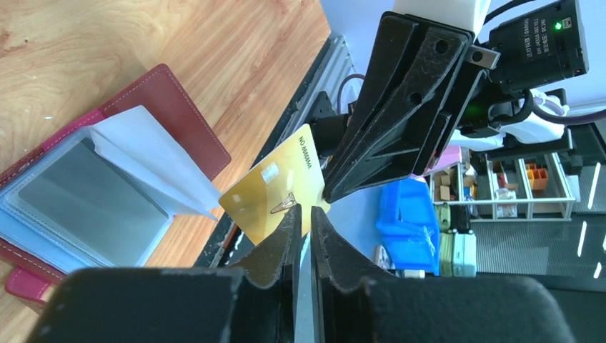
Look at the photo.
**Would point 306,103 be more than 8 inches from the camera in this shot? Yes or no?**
Yes

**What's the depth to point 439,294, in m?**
Somewhere near 0.032 metres.

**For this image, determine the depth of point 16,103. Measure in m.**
0.183 metres, roughly.

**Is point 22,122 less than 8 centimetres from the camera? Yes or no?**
No

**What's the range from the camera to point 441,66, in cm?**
The camera is 18.0 centimetres from point 441,66.

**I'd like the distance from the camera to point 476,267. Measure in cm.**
380.1 centimetres from the camera.

